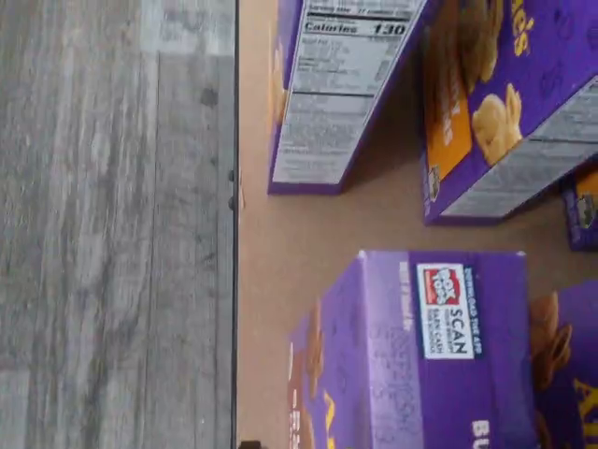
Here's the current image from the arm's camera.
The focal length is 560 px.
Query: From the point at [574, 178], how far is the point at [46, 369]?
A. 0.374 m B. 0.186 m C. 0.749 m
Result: A
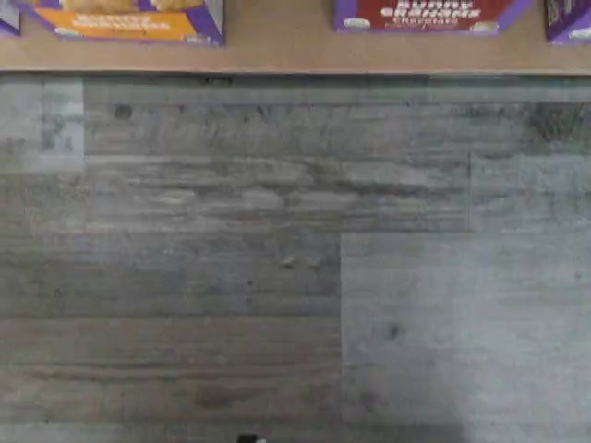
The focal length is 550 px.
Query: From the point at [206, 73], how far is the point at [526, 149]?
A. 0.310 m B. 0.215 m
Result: A
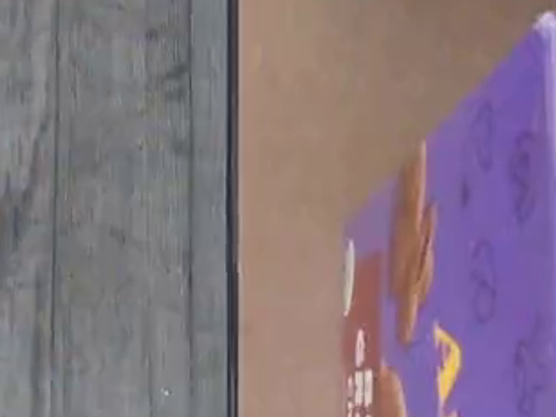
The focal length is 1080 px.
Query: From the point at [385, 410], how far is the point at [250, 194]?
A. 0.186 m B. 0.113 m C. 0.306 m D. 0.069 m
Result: B
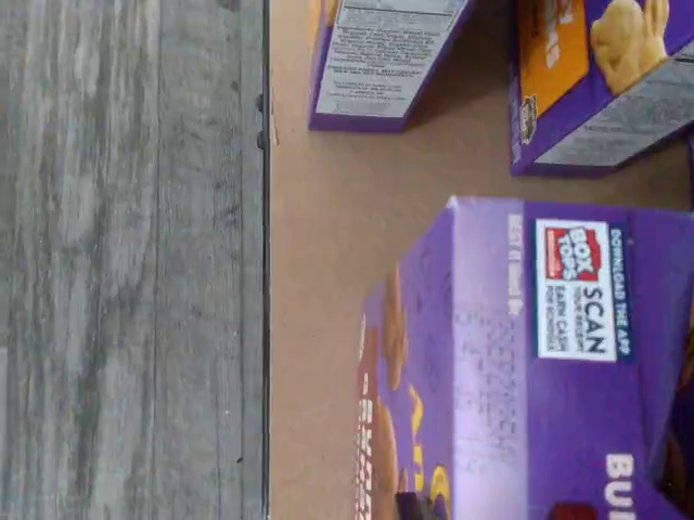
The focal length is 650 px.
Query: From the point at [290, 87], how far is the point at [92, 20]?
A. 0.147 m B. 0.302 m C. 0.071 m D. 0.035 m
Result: A
